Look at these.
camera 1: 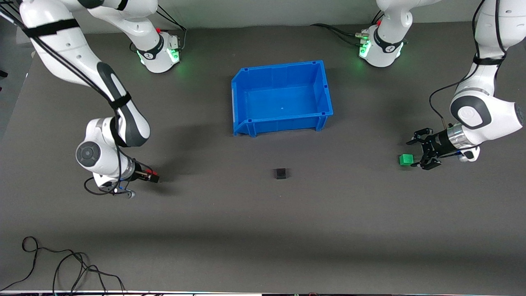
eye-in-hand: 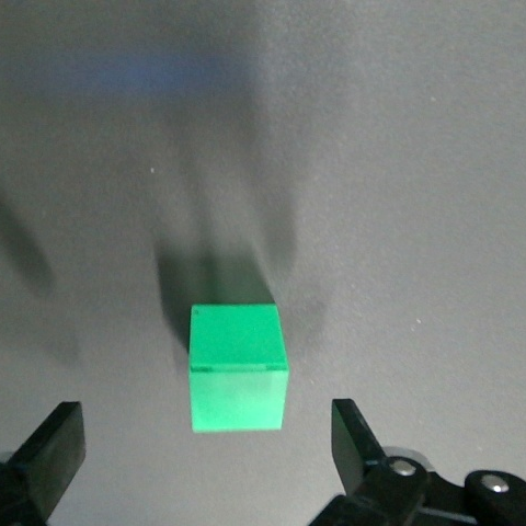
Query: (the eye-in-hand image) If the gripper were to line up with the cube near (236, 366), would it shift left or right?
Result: I'd say right.
